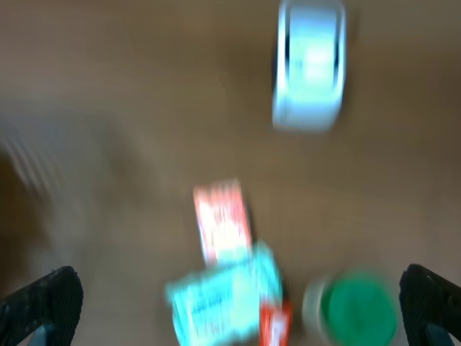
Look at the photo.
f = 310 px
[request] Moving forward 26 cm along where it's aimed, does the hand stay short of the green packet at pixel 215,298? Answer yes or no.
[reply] no
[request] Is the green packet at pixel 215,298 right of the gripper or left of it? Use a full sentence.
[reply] To line up with the green packet at pixel 215,298, the gripper must shift left.
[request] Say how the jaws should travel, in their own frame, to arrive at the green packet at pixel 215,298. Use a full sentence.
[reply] In the end effector's own frame, reaching the green packet at pixel 215,298 takes a move of 2.7 cm to the left, 17.6 cm down and 15.3 cm forward.
